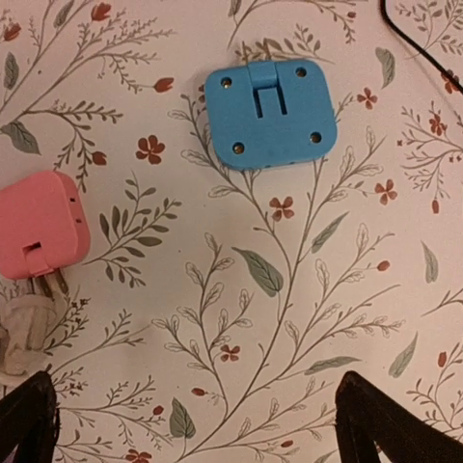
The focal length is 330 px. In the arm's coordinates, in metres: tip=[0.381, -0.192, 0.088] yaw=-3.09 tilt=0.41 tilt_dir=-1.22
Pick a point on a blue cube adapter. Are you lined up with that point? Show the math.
Blue cube adapter: pixel (269, 108)
Spot straight below the gripper: (215, 314)
Offset right in the image ≈ 0.028 m
Offset up in the image ≈ 0.109 m
Image right, in the arm's axes = (cos(yaw), sin(yaw)) = (cos(-3.09), sin(-3.09)) = (-0.999, -0.052)
Image up, in the arm's axes = (-sin(yaw), cos(yaw)) = (0.052, -0.999)
Move = offset right · image right + offset up · image up = 0.028 · (-0.999, -0.052) + 0.109 · (0.052, -0.999) = (-0.022, -0.110) m
New position = tip + move = (0.381, -0.192) + (-0.022, -0.110) = (0.359, -0.302) m
Distance to move = √((-0.022)² + (-0.110)²) = 0.112 m
Lined up (within 0.02 m)? 0.112 ≥ 0.02, so no
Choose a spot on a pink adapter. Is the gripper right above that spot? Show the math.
Pink adapter: pixel (36, 221)
Spot straight below the gripper: (215, 314)
Offset right in the image ≈ -0.101 m
Offset up in the image ≈ 0.051 m
Image right, in the arm's axes = (cos(yaw), sin(yaw)) = (cos(-3.09), sin(-3.09)) = (-0.999, -0.052)
Image up, in the arm's axes = (-sin(yaw), cos(yaw)) = (0.052, -0.999)
Move = offset right · image right + offset up · image up = -0.101 · (-0.999, -0.052) + 0.051 · (0.052, -0.999) = (0.104, -0.046) m
New position = tip + move = (0.381, -0.192) + (0.104, -0.046) = (0.485, -0.238) m
Distance to move = √(0.104² + (-0.046)²) = 0.114 m
Lined up (within 0.02 m)? 0.114 ≥ 0.02, so no
